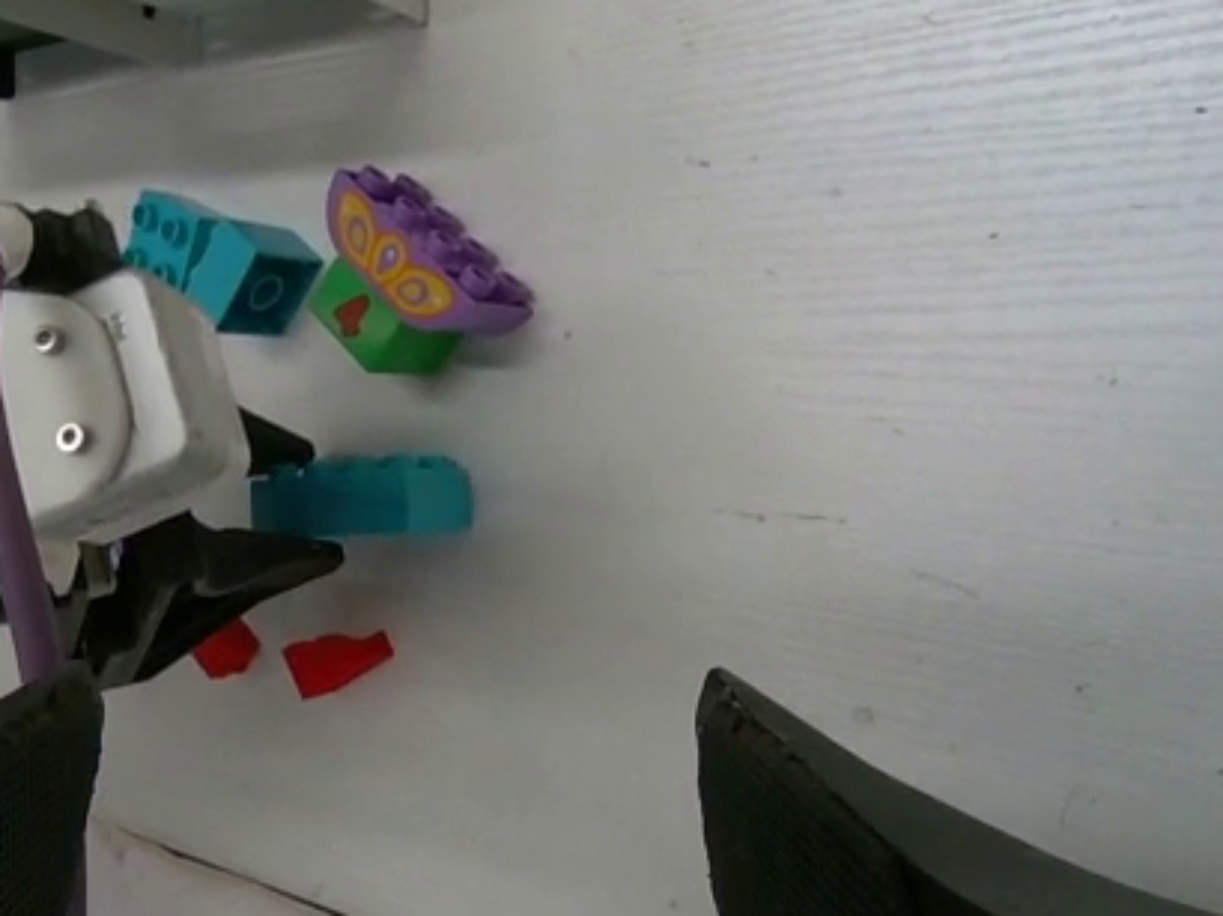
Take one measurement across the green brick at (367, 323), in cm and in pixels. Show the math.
True size: about 4.4 cm
Edge pixels: (316, 291), (439, 369)
Size in pixels = sqrt((439 - 316)^2 + (369 - 291)^2) = 146 px
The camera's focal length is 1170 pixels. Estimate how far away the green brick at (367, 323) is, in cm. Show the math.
Distance = focal length * true size / size in pixels = 1170 * 4.4 / 146 = 35.3 cm
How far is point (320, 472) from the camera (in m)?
0.36
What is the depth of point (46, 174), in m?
0.47
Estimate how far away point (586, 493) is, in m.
0.34
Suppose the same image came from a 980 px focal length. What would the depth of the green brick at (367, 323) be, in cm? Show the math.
Distance = focal length * true size / size in pixels = 980 * 4.4 / 146 = 29.5 cm
